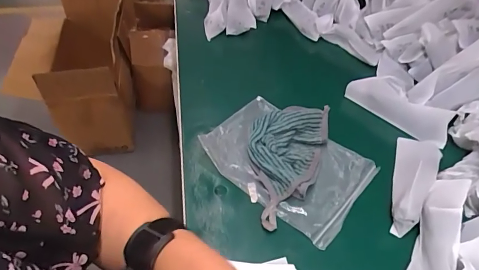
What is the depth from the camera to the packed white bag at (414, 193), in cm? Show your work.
Edge pixels: (410, 139), (399, 238)
True size across the view: about 12.5 cm
Apparent size = sqrt((410 - 399)^2 + (238 - 139)^2) = 100 px
Focal length: about 380 px
Distance = focal length * true size / apparent size = 380 * 12.5 / 100 = 47.5 cm
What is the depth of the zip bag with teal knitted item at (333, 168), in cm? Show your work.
Edge pixels: (198, 135), (337, 235)
True size across the view: about 22.3 cm
Apparent size = sqrt((337 - 198)^2 + (235 - 135)^2) = 171 px
Distance = focal length * true size / apparent size = 380 * 22.3 / 171 = 49.6 cm
